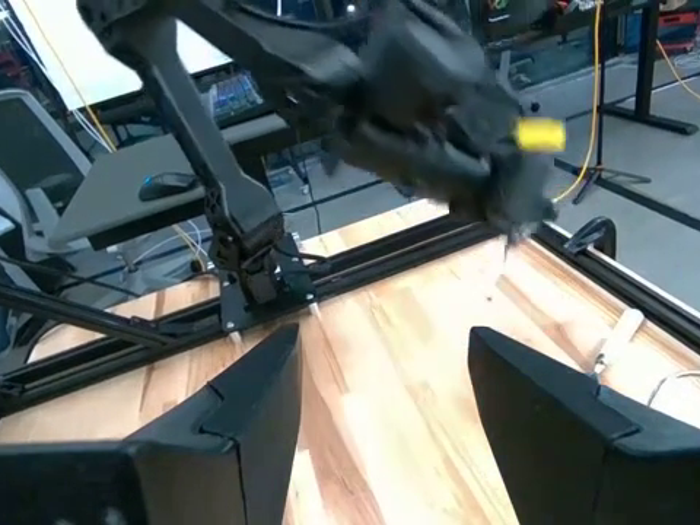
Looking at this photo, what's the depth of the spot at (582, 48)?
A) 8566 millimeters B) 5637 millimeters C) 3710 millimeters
C)
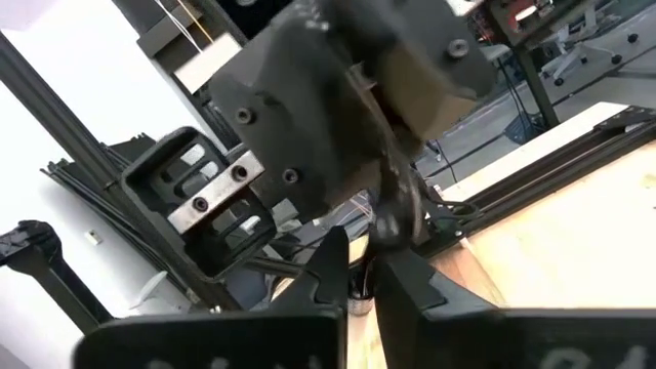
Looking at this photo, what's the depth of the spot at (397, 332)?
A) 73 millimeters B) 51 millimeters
A)
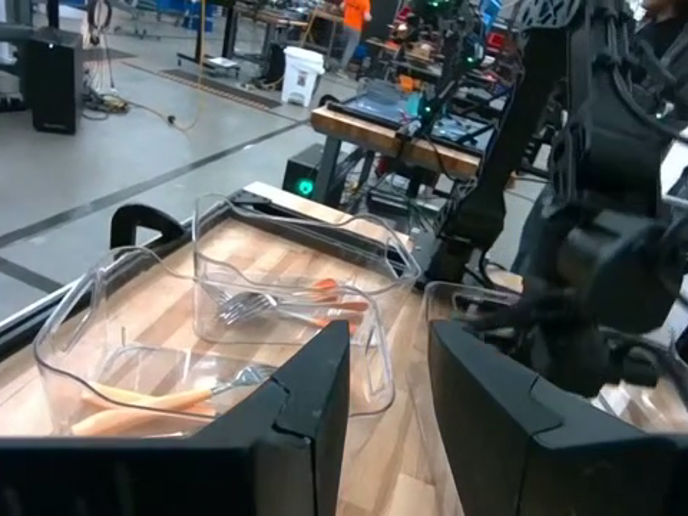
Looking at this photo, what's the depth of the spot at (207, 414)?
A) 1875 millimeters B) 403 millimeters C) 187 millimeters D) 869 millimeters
B)
